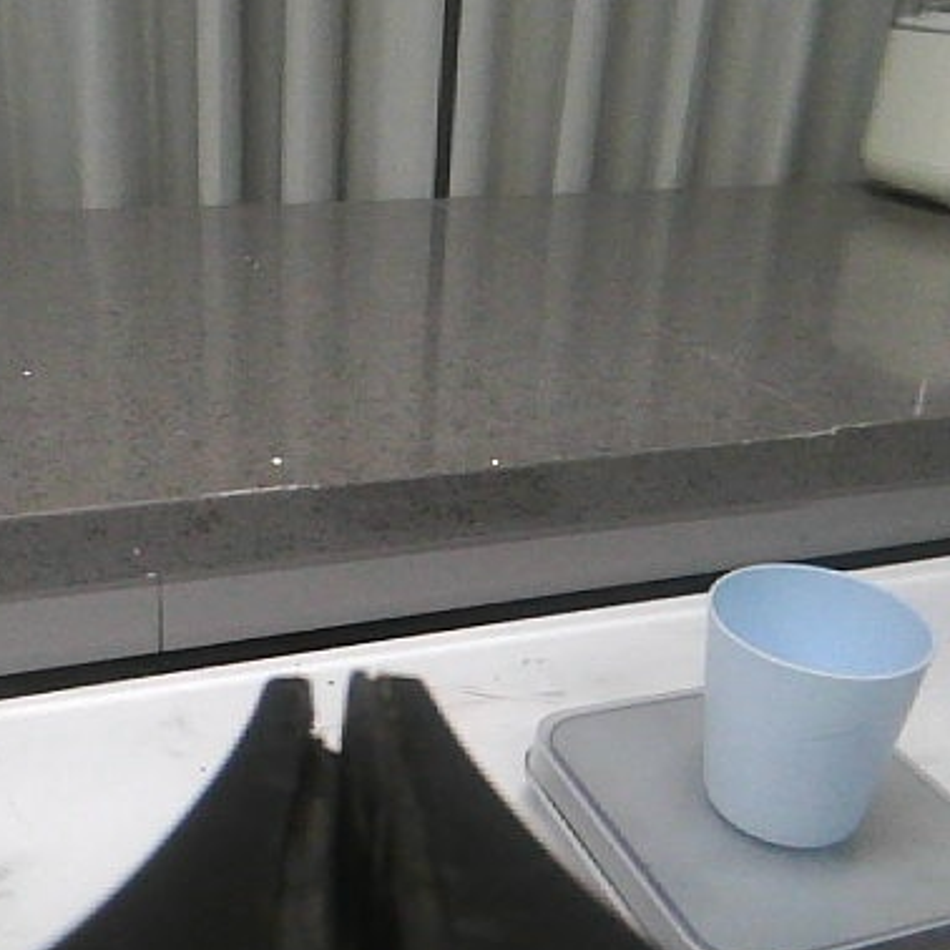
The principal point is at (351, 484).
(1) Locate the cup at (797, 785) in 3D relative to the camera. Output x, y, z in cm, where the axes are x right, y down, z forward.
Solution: [15.6, 10.5, 43.4]
